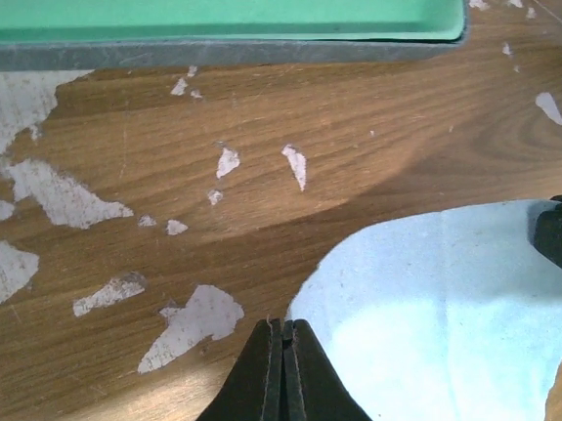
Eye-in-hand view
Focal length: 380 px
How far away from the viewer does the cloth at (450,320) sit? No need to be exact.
15 cm

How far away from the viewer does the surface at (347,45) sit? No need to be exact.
11 cm

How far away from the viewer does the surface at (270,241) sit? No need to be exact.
13 cm

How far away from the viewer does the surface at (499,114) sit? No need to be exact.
17 cm

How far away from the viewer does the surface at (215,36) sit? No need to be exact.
10 cm

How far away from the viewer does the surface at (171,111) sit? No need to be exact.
11 cm

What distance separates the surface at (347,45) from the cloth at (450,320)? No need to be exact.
11 cm

